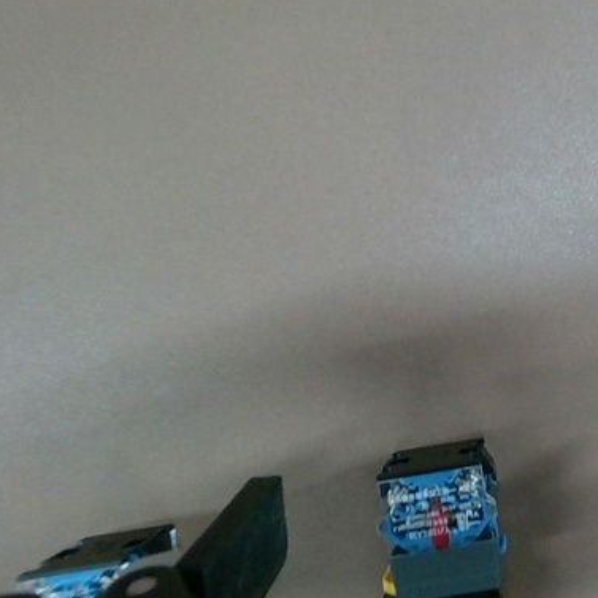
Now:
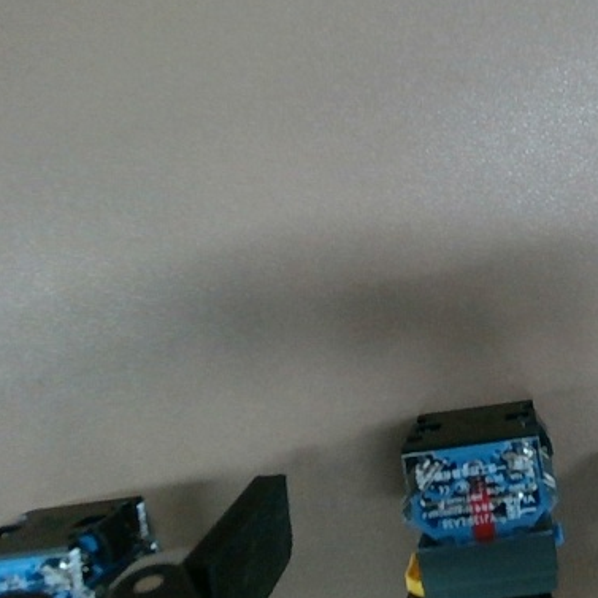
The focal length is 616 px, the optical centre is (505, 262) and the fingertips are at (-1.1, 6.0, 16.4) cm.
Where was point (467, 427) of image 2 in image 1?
[428, 460]
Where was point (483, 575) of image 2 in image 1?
[441, 576]
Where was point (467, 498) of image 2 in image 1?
[427, 515]
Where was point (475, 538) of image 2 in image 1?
[434, 546]
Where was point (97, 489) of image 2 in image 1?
[138, 519]
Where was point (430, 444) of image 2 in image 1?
[399, 473]
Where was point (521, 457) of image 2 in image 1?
[468, 482]
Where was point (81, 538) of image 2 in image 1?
[129, 555]
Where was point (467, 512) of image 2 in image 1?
[428, 525]
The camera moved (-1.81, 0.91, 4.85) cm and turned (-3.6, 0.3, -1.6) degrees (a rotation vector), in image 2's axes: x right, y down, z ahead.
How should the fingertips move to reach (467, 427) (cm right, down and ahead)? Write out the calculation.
In image 1: (428, 460)
Lens distortion: small
Corrected for the turn = (428, 460) rotated by (3.6, -0.3, 1.6) degrees = (421, 416)
Parallax in x = 421 - 467 = -46 px
Pixels from centre = 421 - 505 = -84 px
Depth = (focal length × move right - pixels from centre × move ahead) / parallax = (616 × (-1.81) - (-84) × 4.85) / (-46) = (-1114.96 - (-407.4)) / (-46) = -707.56 / (-46) = 15.4 cm
Right of the camera = (x - centre x) × depth / focal length = (467 - 505) × 15.4 / 616 = -1.0 cm
Down from the camera = (y - centre y) × depth / focal length = (427 - 262) × 15.4 / 616 = 4.1 cm
From the fingertips = (right, down, depth) - fingertips = (-1.0, 4.1, 15.4) - (-1.1, 6.0, 16.4) = (0.1, -1.9, -1.0) cm
Would the fingertips close on that exact spot? no
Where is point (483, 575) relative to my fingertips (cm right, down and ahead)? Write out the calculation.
In image 1: (441, 576)
Lens distortion: small
Corrected for the turn = (441, 576) rotated by (3.6, -0.3, 1.6) degrees = (432, 527)
Parallax in x = 432 - 483 = -51 px
Pixels from centre = 432 - 505 = -73 px
Depth = (focal length × move right - pixels from centre × move ahead) / parallax = (616 × (-1.81) - (-73) × 4.85) / (-51) = (-1114.96 - (-354.05)) / (-51) = -760.91 / (-51) = 14.9 cm
Right of the camera = (x - centre x) × depth / focal length = (483 - 505) × 14.9 / 616 = -0.5 cm
Down from the camera = (y - centre y) × depth / focal length = (575 - 262) × 14.9 / 616 = 7.6 cm
From the fingertips = (right, down, depth) - fingertips = (-0.5, 7.6, 14.9) - (-1.1, 6.0, 16.4) = (0.6, 1.6, -1.5) cm
Would the fingertips close on that exact spot? maybe
